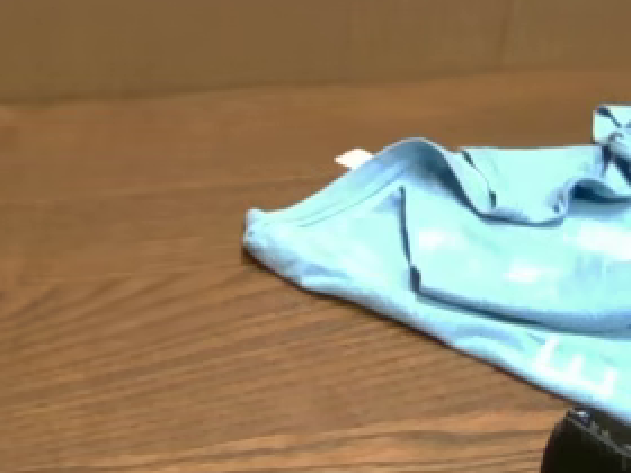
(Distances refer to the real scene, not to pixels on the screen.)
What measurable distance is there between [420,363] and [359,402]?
4.1 cm

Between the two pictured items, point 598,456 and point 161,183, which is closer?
point 598,456

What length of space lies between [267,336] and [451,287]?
103 millimetres

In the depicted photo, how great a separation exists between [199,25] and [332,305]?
0.973 feet

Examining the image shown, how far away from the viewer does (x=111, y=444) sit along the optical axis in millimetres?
303

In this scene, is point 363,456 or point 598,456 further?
point 363,456

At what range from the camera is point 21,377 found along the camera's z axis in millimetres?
328

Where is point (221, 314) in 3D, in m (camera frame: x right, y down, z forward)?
(-0.049, 0.040, 0.377)

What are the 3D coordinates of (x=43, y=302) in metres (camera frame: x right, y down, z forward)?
(-0.142, 0.035, 0.370)

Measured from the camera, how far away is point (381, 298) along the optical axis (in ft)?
1.282

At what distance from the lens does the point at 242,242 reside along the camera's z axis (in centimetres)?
42.2

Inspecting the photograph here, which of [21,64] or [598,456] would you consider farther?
[21,64]

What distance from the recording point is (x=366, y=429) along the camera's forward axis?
325mm

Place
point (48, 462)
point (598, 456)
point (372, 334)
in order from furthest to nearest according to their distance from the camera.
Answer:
point (372, 334)
point (48, 462)
point (598, 456)

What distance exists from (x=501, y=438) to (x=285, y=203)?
201 mm

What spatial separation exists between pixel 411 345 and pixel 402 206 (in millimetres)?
108

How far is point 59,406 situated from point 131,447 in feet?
0.131

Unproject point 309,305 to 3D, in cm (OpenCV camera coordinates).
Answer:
(-0.4, 3.5, 38.8)

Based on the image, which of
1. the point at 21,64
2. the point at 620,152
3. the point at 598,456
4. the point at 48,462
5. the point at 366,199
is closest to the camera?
the point at 598,456

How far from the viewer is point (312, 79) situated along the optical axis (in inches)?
24.85

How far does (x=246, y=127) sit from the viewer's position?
1.822 feet

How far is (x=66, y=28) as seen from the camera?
1.801 ft

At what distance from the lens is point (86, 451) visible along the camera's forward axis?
29.8 centimetres
